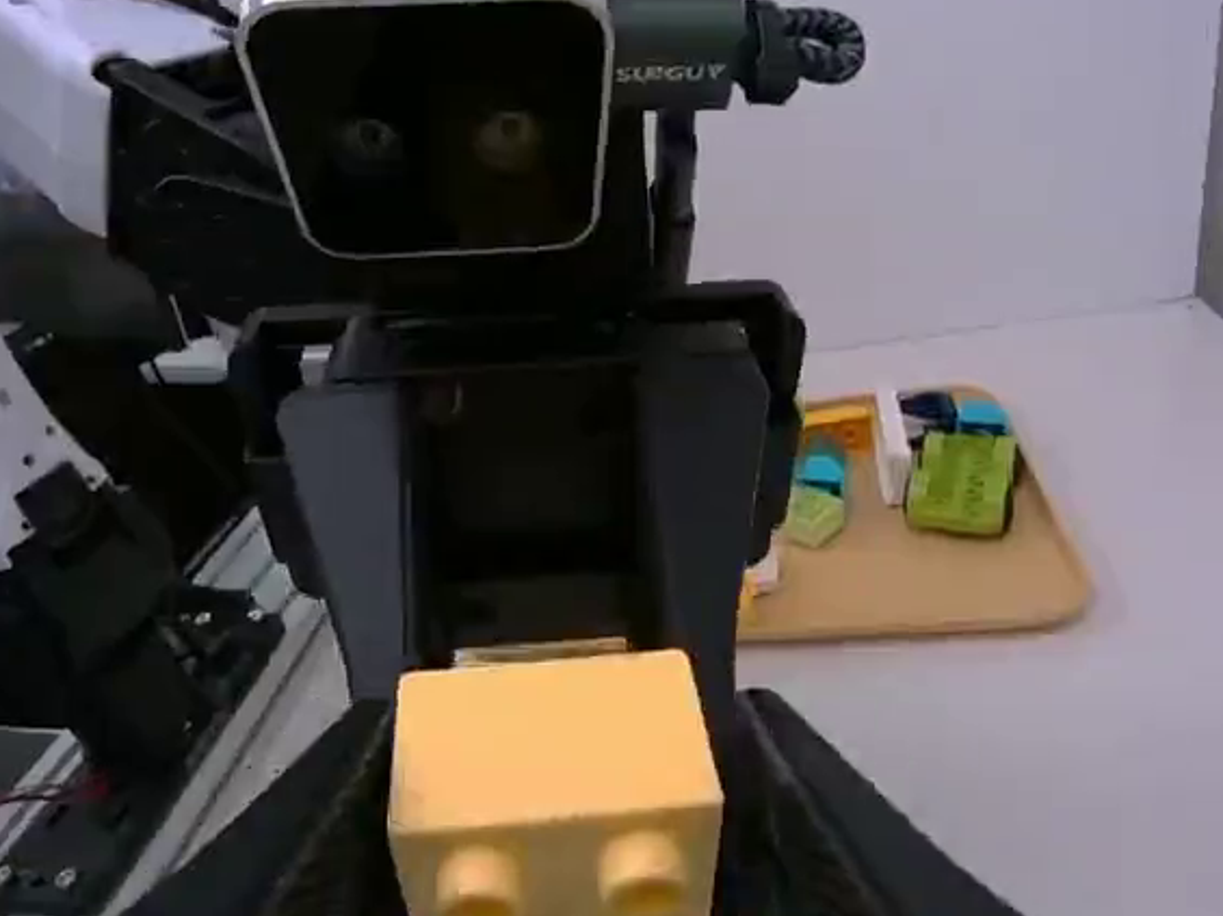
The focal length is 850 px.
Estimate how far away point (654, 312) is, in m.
0.149
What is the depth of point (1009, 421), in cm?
62.7
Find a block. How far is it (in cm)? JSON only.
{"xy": [553, 761], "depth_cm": 8.2}
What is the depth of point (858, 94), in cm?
68.5
